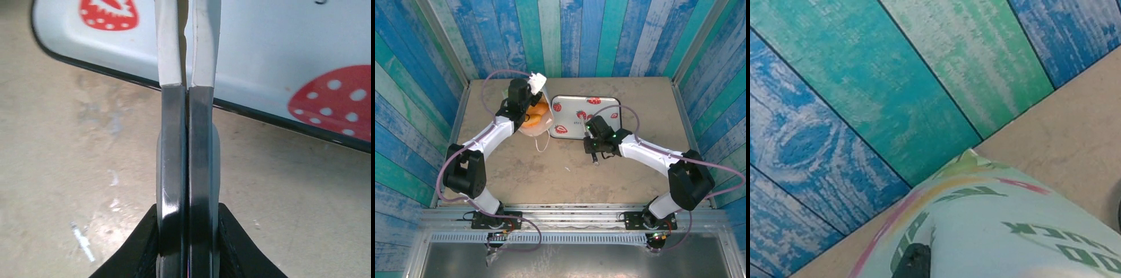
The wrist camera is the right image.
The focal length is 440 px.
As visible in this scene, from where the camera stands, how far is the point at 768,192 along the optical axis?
44.3 cm

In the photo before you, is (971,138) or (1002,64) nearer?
(1002,64)

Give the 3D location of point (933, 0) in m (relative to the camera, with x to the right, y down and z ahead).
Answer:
(-0.001, -0.121, 0.378)

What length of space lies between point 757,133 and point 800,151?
0.04 metres

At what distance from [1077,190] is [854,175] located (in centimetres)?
22.1

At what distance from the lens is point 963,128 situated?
467mm

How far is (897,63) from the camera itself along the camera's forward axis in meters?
0.40

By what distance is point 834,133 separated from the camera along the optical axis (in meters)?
0.42

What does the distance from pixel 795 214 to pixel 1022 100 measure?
268 millimetres

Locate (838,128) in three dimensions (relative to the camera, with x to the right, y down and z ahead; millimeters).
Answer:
(-93, -11, 424)

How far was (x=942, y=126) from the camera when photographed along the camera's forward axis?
0.46 meters

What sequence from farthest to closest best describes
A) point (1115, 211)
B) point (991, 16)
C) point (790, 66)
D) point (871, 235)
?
point (871, 235)
point (991, 16)
point (790, 66)
point (1115, 211)

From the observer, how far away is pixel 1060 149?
1.333 ft

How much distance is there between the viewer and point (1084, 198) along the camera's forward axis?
36.7 centimetres

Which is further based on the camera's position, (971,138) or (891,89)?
(971,138)

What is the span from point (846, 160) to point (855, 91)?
8.1 cm

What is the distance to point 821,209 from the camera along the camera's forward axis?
0.47 m

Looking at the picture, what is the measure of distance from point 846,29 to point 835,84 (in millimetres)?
53

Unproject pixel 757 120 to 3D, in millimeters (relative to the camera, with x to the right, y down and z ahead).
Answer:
(-160, -17, 394)

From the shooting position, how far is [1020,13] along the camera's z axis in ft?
1.34

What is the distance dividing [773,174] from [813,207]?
61 mm

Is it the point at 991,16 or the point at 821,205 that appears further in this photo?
the point at 821,205

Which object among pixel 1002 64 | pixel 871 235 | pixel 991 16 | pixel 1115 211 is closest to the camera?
pixel 1115 211
